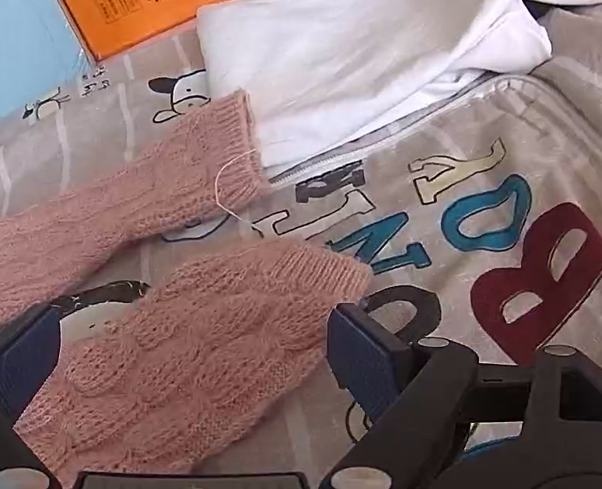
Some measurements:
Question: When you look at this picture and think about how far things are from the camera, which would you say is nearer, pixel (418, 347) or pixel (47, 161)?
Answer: pixel (418, 347)

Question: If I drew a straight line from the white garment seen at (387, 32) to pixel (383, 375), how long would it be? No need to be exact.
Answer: 232 mm

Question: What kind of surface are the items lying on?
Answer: Beige printed fabric

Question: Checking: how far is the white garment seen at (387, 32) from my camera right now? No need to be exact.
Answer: 291 mm

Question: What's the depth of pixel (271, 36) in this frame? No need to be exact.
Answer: 322 mm

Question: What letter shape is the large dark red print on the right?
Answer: The letter B

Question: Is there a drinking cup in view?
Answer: No

